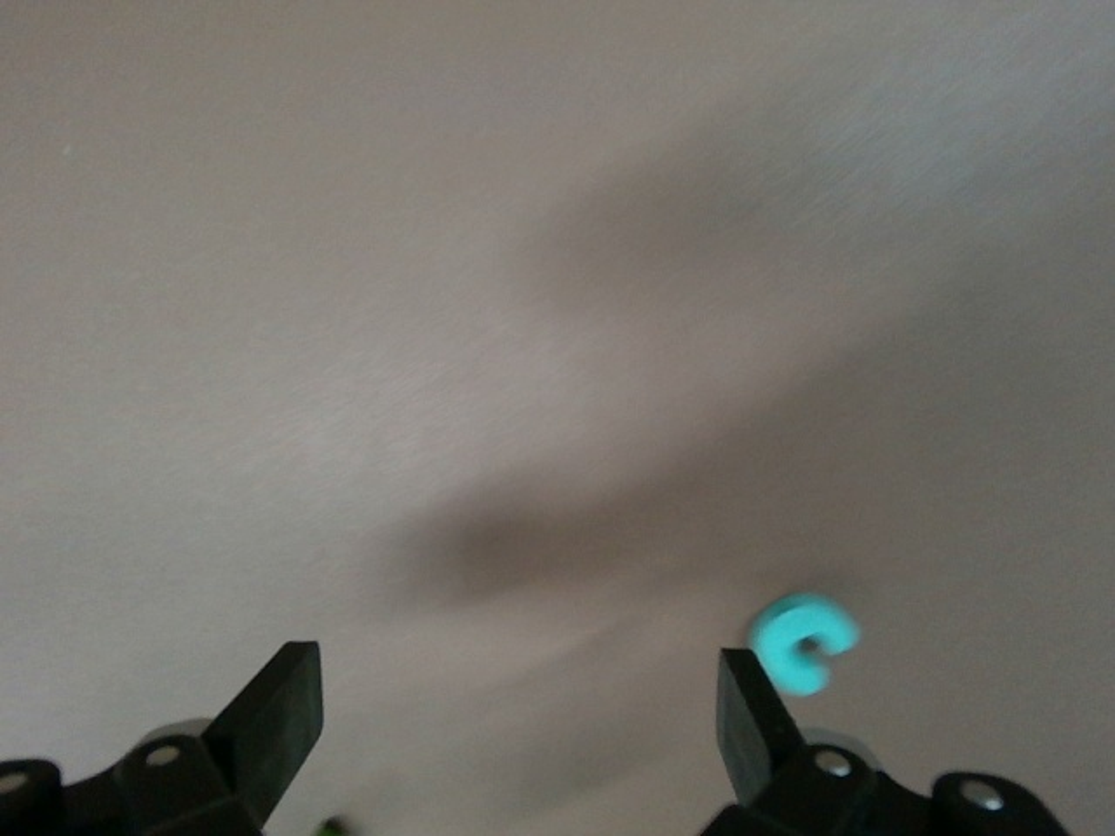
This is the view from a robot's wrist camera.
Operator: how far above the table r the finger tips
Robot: 33mm
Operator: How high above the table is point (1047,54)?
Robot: 0mm
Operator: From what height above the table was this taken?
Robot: 185mm
